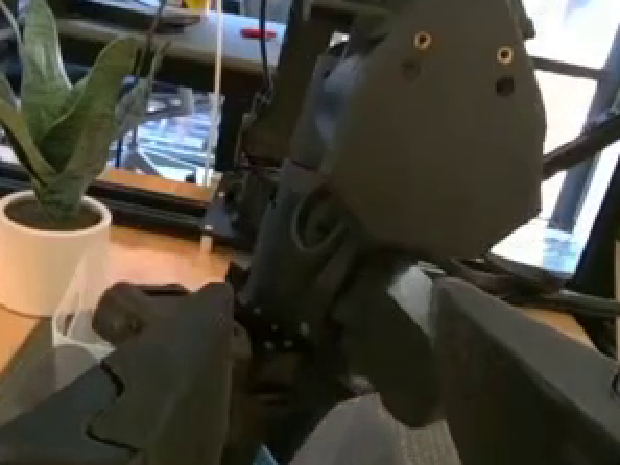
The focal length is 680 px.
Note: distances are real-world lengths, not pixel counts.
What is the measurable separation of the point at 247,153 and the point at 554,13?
3.165m

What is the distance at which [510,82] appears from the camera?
0.200m

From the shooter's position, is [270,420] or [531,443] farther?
[270,420]

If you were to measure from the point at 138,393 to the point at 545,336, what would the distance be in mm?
48

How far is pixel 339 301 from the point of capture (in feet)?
0.752

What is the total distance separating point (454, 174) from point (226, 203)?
0.606 meters

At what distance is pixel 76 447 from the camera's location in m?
0.058

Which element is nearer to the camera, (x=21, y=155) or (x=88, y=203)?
(x=21, y=155)

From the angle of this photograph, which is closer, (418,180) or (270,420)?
(418,180)

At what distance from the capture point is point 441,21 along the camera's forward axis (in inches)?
7.58

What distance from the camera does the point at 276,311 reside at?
0.791 feet

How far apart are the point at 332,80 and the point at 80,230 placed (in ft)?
1.214

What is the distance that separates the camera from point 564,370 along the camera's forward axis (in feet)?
0.247

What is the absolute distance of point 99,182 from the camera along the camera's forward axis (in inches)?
31.35

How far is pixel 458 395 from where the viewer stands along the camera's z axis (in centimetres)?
9.5

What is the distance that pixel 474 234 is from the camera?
20.2 centimetres

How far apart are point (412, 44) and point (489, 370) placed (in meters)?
0.128

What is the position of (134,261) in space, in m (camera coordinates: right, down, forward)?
(-0.176, 0.029, 0.667)

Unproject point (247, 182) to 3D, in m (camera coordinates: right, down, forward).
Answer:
(-0.070, -0.056, 0.741)

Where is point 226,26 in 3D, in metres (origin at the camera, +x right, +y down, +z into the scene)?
(-0.157, -0.387, 1.236)

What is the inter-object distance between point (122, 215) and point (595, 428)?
0.718 m

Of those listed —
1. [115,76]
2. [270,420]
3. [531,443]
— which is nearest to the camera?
[531,443]

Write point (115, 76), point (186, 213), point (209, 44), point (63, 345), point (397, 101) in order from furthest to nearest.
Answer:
1. point (209, 44)
2. point (186, 213)
3. point (115, 76)
4. point (63, 345)
5. point (397, 101)
